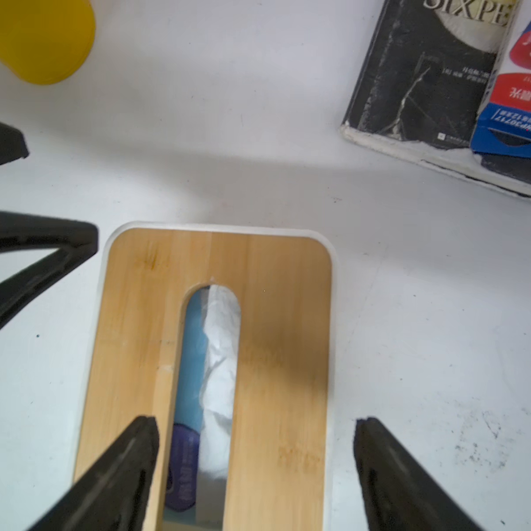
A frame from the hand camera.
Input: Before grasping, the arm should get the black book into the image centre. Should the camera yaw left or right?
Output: right
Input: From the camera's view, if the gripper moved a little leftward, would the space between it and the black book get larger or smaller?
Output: larger
